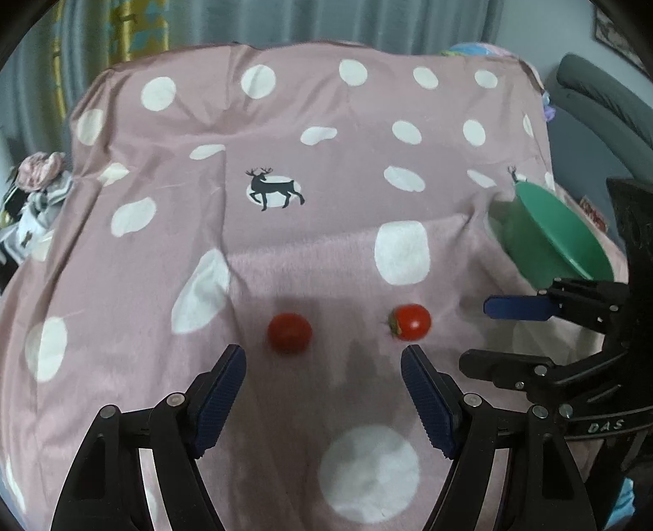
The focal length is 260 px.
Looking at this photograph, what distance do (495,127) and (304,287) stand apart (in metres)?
0.643

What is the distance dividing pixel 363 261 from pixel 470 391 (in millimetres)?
144

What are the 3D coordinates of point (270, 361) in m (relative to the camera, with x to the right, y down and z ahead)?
(-0.038, 0.066, 0.165)

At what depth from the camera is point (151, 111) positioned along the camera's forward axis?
0.318 metres

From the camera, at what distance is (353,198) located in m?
0.309

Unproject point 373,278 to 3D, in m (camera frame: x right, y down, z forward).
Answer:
(0.042, 0.011, 0.224)

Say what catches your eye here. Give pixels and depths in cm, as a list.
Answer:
- plain tomato (289,333): 16.4 cm

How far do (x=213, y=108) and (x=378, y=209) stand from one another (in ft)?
1.137

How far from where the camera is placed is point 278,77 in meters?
0.384

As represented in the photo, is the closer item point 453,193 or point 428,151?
point 453,193

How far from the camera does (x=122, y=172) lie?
1.012 feet

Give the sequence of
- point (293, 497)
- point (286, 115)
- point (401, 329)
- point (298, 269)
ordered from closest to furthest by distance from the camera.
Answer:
point (293, 497)
point (401, 329)
point (298, 269)
point (286, 115)

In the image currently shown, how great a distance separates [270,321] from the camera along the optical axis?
17.1 centimetres

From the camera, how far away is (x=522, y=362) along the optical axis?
0.300 feet

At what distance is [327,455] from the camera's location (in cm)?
12.8

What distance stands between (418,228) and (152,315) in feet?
0.848

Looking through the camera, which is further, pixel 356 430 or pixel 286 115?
pixel 286 115

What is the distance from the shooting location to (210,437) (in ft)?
0.210
